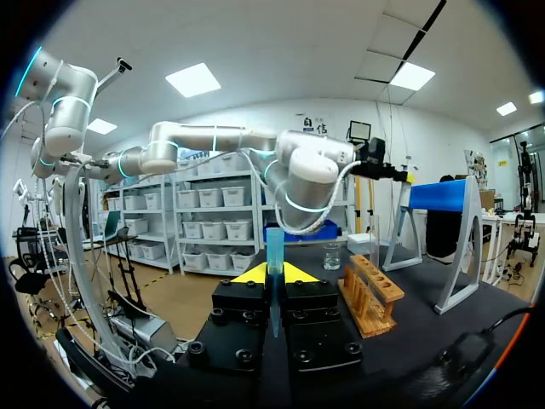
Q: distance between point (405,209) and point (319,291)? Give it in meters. 0.50 metres.
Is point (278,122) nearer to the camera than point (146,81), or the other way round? Point (146,81).
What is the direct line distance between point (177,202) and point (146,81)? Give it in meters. 1.83 metres.
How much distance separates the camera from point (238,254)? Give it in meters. 2.21 metres.
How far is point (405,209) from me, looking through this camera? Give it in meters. 0.44 metres.
